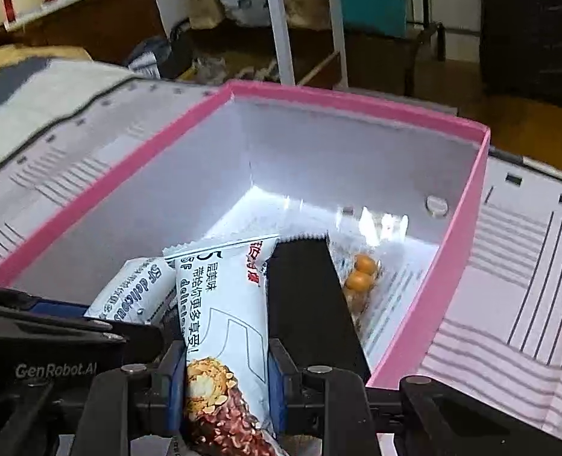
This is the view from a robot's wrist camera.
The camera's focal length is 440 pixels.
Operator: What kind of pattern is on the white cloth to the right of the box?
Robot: dark stripes
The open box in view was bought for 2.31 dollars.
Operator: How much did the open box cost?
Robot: The open box cost 2.31 dollars.
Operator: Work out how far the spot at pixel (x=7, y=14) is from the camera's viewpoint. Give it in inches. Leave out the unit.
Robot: 35.7
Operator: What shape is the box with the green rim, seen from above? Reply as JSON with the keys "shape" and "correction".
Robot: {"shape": "rectangular", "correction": "The rim is pink, not green."}
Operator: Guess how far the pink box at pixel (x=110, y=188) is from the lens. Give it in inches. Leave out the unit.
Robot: 10.6
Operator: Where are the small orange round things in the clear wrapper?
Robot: inside the box, beside the flat black item
